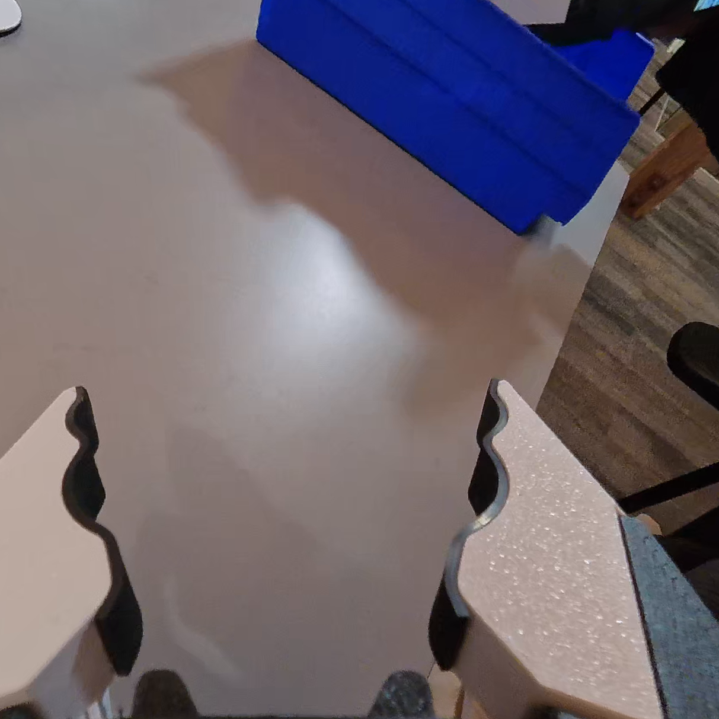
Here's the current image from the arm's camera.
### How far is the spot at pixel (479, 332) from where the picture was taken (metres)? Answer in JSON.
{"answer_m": 0.327}

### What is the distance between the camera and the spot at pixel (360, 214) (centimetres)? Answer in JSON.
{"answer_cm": 34.2}

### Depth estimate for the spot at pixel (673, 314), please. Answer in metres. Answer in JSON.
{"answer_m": 2.379}

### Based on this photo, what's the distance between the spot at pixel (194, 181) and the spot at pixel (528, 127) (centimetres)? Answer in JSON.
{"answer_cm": 23.4}

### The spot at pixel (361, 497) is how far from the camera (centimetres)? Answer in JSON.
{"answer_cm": 21.1}

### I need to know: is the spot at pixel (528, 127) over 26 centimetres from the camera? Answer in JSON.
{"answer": true}

